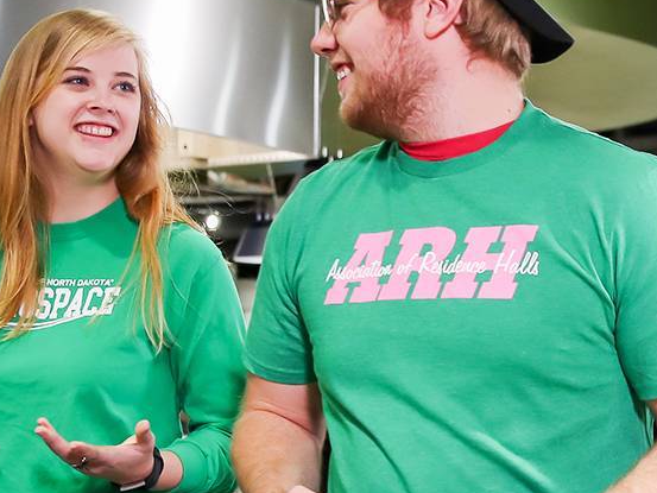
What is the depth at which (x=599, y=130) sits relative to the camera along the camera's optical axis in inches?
403

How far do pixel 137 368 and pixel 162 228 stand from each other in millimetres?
205

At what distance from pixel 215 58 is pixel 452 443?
3.63 meters

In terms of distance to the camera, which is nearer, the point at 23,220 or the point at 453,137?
the point at 453,137

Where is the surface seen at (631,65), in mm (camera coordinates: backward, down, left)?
(-7390, -860, -1440)

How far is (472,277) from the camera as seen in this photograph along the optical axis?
1.48m

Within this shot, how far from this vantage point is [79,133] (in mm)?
2168

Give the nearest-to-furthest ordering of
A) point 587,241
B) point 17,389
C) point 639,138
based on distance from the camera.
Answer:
point 587,241 < point 17,389 < point 639,138

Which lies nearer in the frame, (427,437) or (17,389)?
(427,437)

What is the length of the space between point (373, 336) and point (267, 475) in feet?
0.78

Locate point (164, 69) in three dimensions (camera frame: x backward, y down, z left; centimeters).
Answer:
(-480, -53, 48)

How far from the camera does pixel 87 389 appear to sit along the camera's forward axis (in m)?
2.07

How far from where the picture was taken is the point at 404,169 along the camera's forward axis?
5.29 feet

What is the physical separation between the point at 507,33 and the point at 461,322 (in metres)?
0.32

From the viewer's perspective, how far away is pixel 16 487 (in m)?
2.07

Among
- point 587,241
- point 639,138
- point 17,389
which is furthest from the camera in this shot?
point 639,138

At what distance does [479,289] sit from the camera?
1.47 meters

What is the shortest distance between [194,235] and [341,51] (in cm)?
68

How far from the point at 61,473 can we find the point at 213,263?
1.15 feet

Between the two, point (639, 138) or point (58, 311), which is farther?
point (639, 138)

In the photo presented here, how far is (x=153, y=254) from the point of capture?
7.00 feet

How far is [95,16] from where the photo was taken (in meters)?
2.23

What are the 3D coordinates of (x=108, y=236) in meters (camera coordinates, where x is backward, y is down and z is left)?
(-2.21, -0.01, 0.30)
